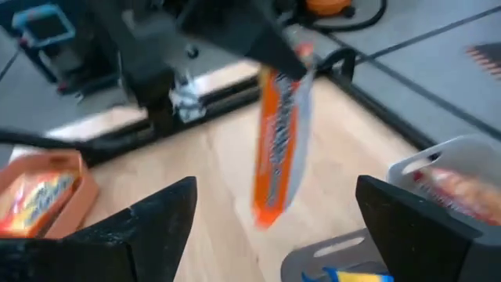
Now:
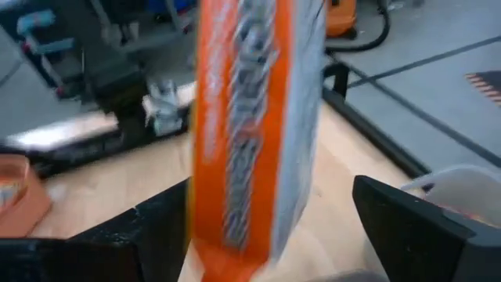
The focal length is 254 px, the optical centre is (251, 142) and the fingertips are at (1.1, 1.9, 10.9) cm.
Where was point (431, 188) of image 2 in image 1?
[438, 156]
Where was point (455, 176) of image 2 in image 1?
[460, 144]
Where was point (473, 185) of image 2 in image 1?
[475, 153]
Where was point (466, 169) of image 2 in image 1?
[469, 139]
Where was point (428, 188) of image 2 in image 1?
[435, 157]
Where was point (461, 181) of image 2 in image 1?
[465, 149]
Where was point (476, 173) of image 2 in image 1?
[477, 142]
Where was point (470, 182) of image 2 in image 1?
[472, 150]
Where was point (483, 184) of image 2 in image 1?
[483, 152]
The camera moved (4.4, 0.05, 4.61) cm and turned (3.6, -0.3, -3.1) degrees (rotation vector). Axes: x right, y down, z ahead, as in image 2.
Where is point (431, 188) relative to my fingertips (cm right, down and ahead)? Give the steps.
Same point in image 1: (438, 156)
Lens distortion: small
With the camera's turn undone = (438, 156) rotated by (-3.6, 0.3, 3.1) degrees = (440, 182)
Disparity in x = 440 − 431 = 9 px, too small to triangulate
Depth ≈ 27.0 cm
Right of the camera ≈ 19.4 cm
Down from the camera ≈ 5.0 cm
Offset = (right, down, depth) − fingertips = (19.4, 5.0, 27.0) − (1.1, 1.9, 10.9) = (18.3, 3.1, 16.1) cm
Between the fingers? no
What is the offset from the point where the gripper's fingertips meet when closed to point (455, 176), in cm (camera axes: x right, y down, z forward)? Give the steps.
Same point in image 1: (460, 144)
Lens distortion: small
With the camera's turn undone = (460, 144) rotated by (-3.6, 0.3, 3.1) degrees = (462, 171)
Disparity in x = 462 − 455 = 7 px, too small to triangulate
Depth ≈ 26.1 cm
Right of the camera ≈ 21.2 cm
Down from the camera ≈ 3.6 cm
Offset = (right, down, depth) − fingertips = (21.2, 3.6, 26.1) − (1.1, 1.9, 10.9) = (20.1, 1.7, 15.2) cm
Between the fingers? no
